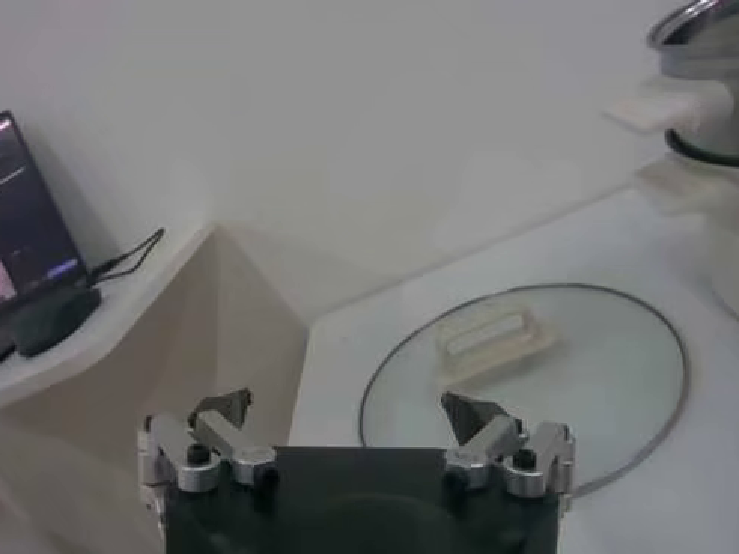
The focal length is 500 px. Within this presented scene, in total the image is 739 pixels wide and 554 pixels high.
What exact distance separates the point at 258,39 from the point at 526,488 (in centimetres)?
59.8

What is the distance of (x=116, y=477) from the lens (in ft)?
2.854

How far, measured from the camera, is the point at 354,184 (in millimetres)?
669

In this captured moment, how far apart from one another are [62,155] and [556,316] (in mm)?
666

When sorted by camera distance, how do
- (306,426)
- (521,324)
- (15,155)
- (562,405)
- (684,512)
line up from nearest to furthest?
1. (684,512)
2. (562,405)
3. (521,324)
4. (306,426)
5. (15,155)

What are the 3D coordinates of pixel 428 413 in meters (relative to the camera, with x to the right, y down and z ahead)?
(0.052, 0.123, 0.451)

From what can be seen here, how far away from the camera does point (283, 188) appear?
672 mm

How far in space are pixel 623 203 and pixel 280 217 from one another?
1.441ft

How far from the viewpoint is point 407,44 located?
0.600 meters

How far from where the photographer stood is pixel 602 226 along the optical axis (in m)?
0.608

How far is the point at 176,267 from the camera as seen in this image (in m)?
0.563

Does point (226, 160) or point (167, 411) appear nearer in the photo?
point (226, 160)

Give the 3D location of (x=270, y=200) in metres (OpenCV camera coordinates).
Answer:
(-0.139, -0.105, 0.679)

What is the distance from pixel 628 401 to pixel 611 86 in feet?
1.347

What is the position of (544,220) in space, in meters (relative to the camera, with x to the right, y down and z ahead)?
(0.231, -0.075, 0.682)

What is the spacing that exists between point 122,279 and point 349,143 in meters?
0.334

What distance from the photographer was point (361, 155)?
0.653 m

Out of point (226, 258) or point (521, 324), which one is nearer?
point (521, 324)

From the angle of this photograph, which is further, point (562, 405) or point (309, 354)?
point (309, 354)

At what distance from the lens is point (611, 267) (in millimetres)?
535

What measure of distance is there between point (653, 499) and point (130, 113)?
686mm

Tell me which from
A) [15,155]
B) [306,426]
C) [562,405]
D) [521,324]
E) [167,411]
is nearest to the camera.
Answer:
[562,405]

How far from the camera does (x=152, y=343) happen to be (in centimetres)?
76.8
